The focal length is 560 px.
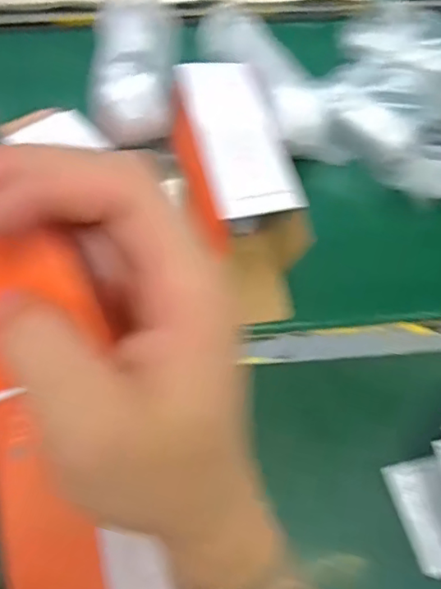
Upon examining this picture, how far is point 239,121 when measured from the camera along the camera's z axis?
48.8 centimetres

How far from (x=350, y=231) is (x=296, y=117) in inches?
4.41

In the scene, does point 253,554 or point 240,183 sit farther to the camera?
point 240,183

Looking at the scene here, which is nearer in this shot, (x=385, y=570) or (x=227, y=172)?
(x=385, y=570)

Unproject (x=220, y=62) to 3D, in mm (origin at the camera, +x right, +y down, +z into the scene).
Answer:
(-1, -214, 523)

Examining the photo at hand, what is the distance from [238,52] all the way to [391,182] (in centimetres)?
19.2

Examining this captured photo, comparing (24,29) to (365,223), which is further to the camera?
(24,29)

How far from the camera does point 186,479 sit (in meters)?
0.16

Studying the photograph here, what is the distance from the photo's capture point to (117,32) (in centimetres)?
52.7

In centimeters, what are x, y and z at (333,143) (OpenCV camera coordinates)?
(10.3, -13.9, 52.8)

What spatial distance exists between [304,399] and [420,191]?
0.21 meters

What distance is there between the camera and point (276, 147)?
1.568 feet

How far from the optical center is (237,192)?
0.45 m

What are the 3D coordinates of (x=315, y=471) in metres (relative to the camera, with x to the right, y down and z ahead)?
(0.068, 0.127, 0.403)

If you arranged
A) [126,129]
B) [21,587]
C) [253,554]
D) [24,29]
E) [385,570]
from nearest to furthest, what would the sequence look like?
[253,554] → [21,587] → [385,570] → [126,129] → [24,29]

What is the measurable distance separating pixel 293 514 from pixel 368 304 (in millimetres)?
208

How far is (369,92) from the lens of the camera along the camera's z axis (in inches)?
20.63

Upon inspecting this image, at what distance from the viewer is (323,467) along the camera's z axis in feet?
1.33

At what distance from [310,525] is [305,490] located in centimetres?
2.3

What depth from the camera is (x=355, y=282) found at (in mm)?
517

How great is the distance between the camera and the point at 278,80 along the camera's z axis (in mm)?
525

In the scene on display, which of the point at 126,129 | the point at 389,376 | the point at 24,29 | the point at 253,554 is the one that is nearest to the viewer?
the point at 253,554

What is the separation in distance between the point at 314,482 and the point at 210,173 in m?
0.25
